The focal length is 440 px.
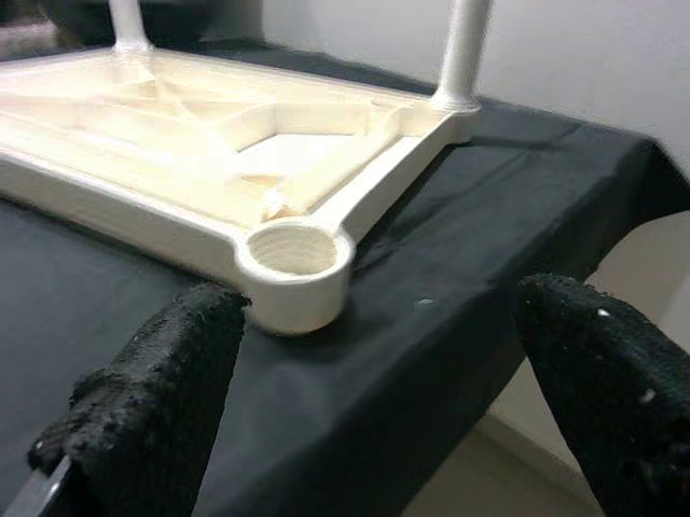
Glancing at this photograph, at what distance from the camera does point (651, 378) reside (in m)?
0.062

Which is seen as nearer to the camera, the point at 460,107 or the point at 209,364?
the point at 209,364

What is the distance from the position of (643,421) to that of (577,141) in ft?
1.805

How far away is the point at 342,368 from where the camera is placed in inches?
7.99

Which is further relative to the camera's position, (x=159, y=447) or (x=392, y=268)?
(x=392, y=268)

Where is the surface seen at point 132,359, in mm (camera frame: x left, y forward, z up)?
(33, 66, -15)

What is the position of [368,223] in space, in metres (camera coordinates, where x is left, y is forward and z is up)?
(-0.012, 0.290, 0.023)

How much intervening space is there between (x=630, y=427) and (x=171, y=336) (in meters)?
0.071

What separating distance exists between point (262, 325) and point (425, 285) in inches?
3.81

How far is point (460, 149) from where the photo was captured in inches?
17.65

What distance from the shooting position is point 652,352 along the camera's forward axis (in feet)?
0.217

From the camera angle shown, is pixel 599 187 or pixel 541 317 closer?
pixel 541 317

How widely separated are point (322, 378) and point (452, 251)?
0.437ft

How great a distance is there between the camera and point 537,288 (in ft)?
0.307

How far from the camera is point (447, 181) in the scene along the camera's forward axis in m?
0.376

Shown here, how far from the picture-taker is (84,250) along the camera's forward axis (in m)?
0.256

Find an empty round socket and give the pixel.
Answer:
(293, 255)

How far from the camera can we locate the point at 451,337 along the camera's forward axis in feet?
0.764
